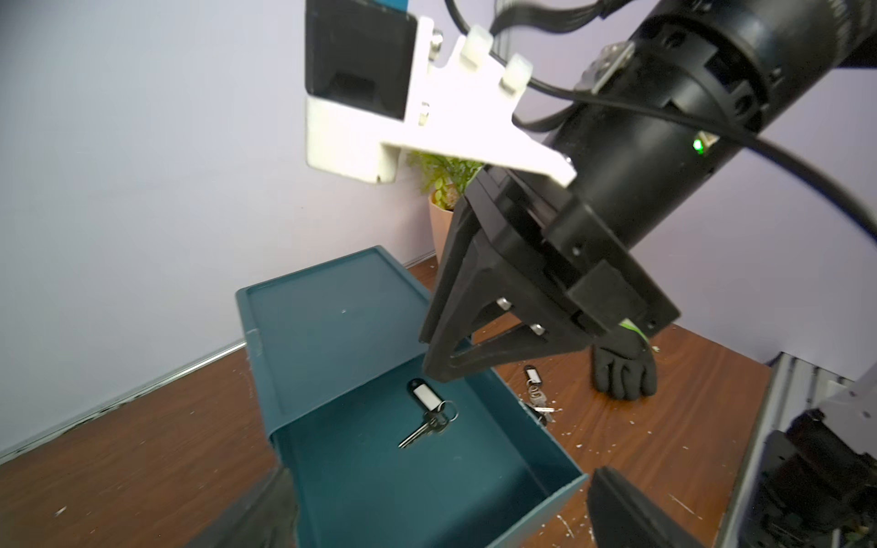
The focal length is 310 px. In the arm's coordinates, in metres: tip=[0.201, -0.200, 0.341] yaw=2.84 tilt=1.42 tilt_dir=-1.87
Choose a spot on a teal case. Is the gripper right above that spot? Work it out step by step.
Teal case: at (482, 480)
Going straight down, the gripper lands: below the picture
Error right in the picture ≈ 0.036 m
Error up in the picture ≈ 0.085 m
Picture right, in the arm's axes = (cos(yaw), sin(yaw)) = (cos(2.84), sin(2.84)) = (-0.955, 0.297)
Picture up, in the arm's axes = (-sin(yaw), cos(yaw)) = (-0.297, -0.955)
Move = error right * picture right + error up * picture up = 0.036 * (-0.955, 0.297) + 0.085 * (-0.297, -0.955) = (-0.060, -0.070) m
New position = tip + move = (0.201, -0.200) + (-0.060, -0.070) = (0.141, -0.270) m
Length of the move = sqrt((-0.060)^2 + (-0.070)^2) = 0.092 m
Lined up (within 0.02 m)? 0.092 >= 0.02, so no
